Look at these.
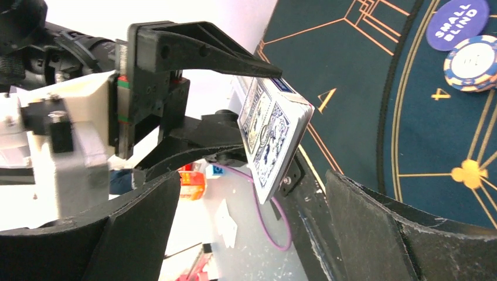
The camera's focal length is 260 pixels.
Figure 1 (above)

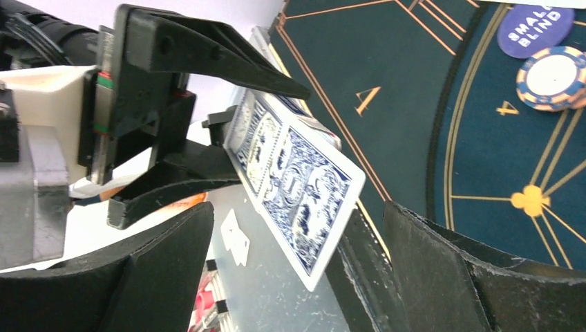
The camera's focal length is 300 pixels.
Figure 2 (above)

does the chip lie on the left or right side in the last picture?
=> right
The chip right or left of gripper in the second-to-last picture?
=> right
